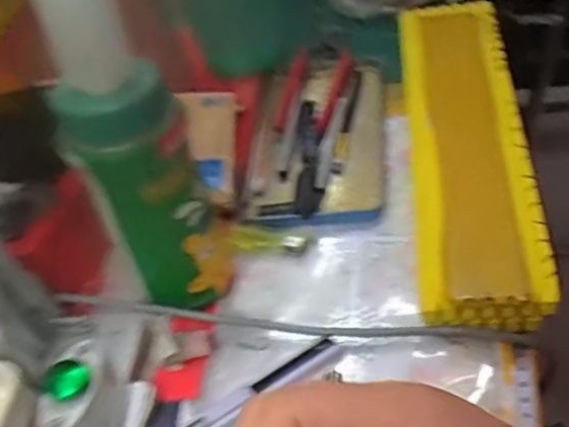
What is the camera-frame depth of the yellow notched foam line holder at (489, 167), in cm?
47.3
